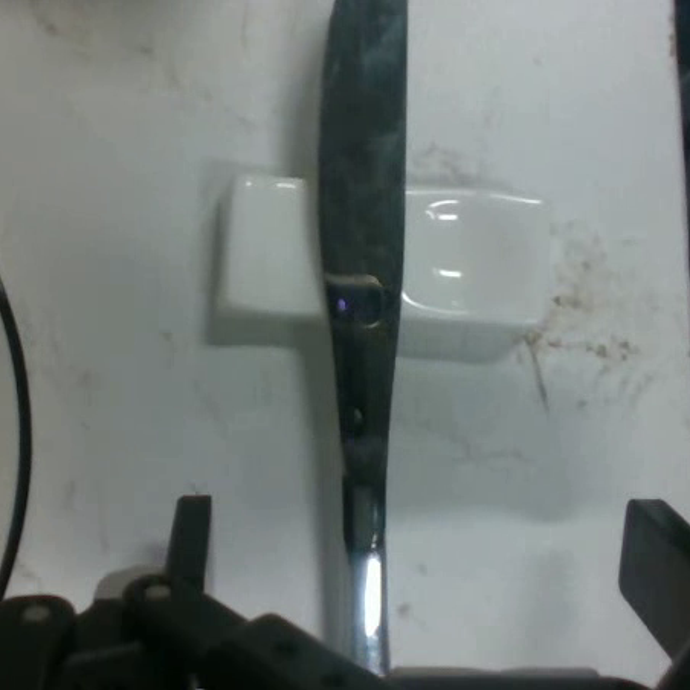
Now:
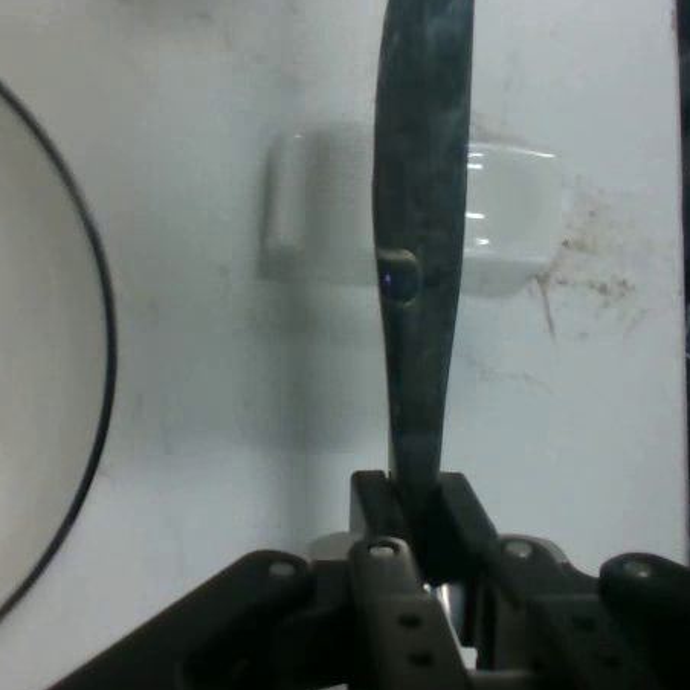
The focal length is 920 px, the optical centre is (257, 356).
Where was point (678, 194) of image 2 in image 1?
[684, 239]
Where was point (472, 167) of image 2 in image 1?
[446, 218]
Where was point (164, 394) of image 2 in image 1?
[100, 480]
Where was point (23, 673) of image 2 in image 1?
out of view
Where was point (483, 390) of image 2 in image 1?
[467, 468]
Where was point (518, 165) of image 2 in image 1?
[500, 214]
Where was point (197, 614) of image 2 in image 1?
on the gripper
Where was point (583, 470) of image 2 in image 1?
[585, 560]
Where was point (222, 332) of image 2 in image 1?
[166, 407]
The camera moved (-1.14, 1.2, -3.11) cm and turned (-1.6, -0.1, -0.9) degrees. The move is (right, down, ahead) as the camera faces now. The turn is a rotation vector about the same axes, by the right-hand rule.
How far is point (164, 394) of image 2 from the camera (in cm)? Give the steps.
Match in image 1: (100, 480)
Lens distortion: small
Without the rotation = (100, 480) rotated by (1.6, 0.1, 0.9) degrees = (100, 451)
Shift in x = 100 − 164 = -64 px
Pixels from centre = 100 − 257 = -157 px
Depth = (focal length × move right − pixels from centre × move ahead) ÷ shift = (920 × (-1.14) − (-157) × (-3.11)) ÷ (-64) = (-1048.8 − 488.27) ÷ (-64) = -1537.07 ÷ (-64) = 24.0 cm
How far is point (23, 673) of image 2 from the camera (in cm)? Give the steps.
Match in image 1: out of view, so can't triangulate
Depth by eye ≈ 24.1 cm
